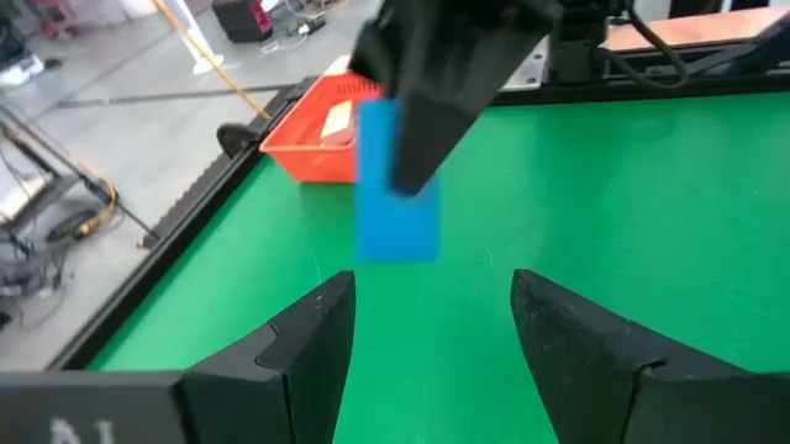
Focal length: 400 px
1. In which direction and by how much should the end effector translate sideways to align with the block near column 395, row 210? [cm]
To line the gripper up with the block near column 395, row 210, it needs to move 1.1 centimeters left.
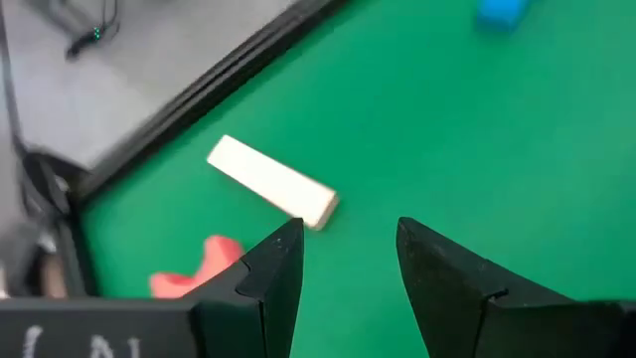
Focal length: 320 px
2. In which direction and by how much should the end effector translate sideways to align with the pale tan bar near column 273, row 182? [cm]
To line the gripper up with the pale tan bar near column 273, row 182, it needs to move 4.8 centimeters left.
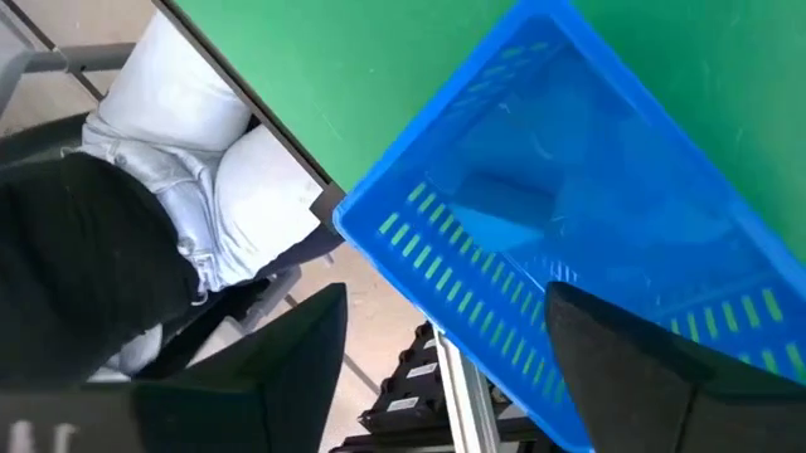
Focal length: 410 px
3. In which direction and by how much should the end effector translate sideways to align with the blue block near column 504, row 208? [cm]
To line the gripper up with the blue block near column 504, row 208, it needs to move 3.3 centimeters right.
